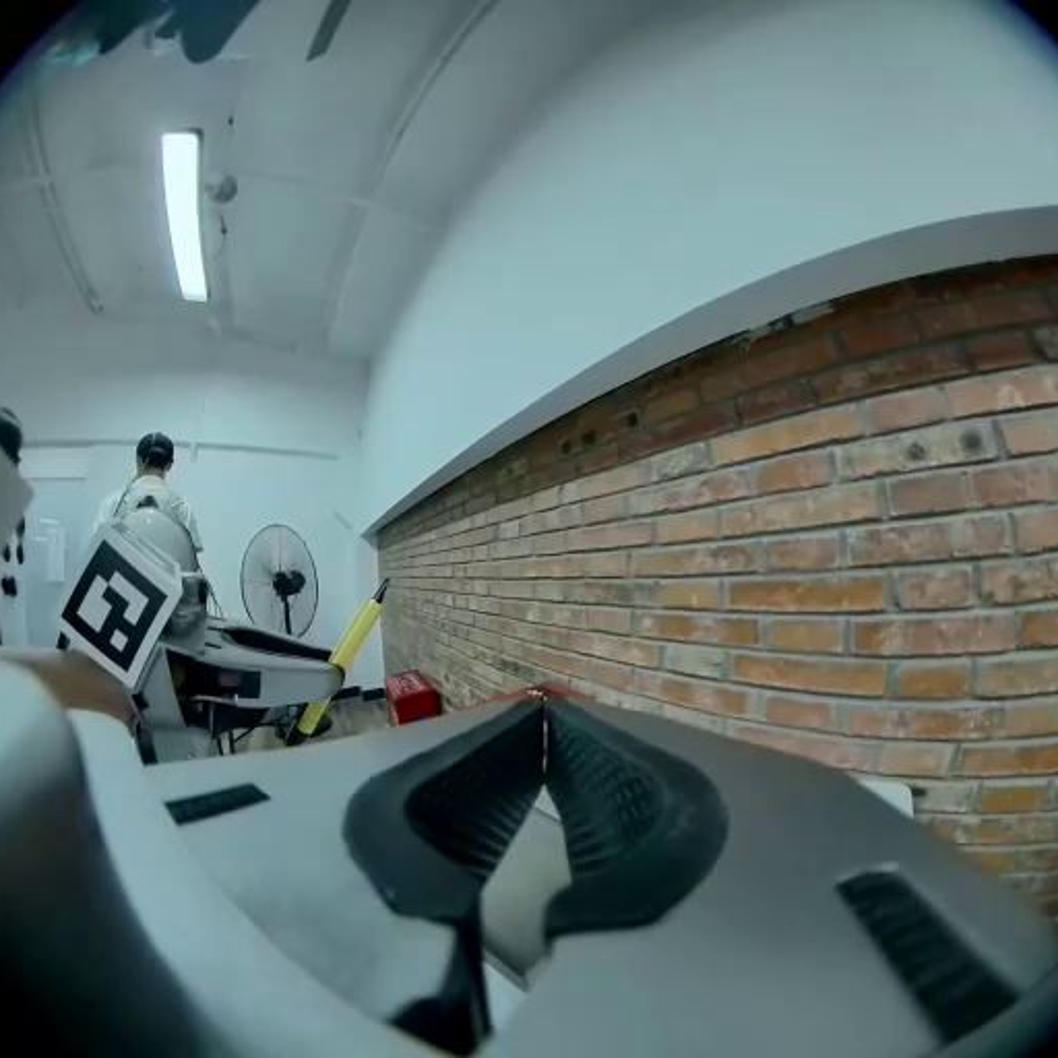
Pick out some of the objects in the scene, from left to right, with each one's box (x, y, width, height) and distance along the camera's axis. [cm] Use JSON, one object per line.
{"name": "black electric fan", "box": [242, 525, 76, 111], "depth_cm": 158.7}
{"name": "red box", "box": [386, 670, 54, 55], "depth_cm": 121.9}

